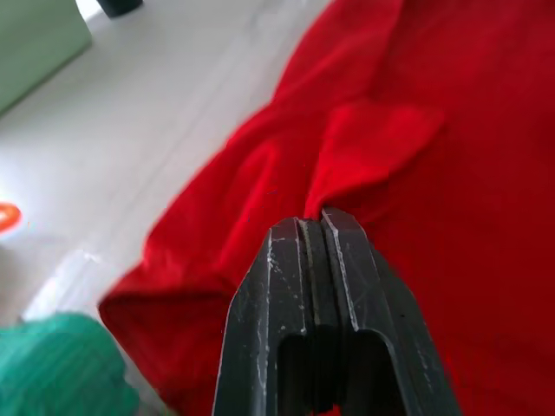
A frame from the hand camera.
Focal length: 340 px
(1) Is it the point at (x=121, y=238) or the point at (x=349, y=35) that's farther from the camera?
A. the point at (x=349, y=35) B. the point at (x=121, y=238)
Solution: A
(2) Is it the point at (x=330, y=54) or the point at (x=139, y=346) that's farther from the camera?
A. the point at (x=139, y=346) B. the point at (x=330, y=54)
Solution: B
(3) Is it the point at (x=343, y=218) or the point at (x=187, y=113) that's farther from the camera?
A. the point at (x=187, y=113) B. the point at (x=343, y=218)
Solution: A
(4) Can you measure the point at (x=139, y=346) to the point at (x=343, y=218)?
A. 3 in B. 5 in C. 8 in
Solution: A
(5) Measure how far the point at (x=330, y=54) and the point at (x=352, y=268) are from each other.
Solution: 7 in
